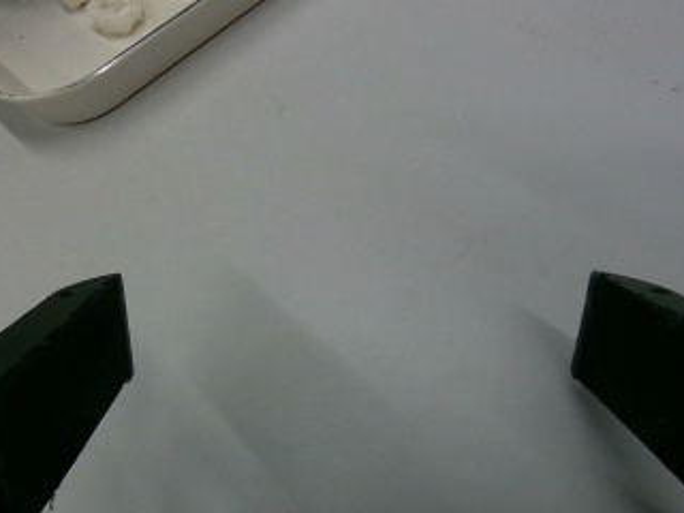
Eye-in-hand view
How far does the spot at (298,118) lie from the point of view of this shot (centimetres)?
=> That's 15.1 centimetres.
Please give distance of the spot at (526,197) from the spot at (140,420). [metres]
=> My estimate is 0.112 metres.
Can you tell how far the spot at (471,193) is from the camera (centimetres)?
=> 12.9 centimetres, roughly.
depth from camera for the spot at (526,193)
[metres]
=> The spot at (526,193) sits about 0.127 metres away.
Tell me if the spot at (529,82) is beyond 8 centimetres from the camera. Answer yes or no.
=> yes
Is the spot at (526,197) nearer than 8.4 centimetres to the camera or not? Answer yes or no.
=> no
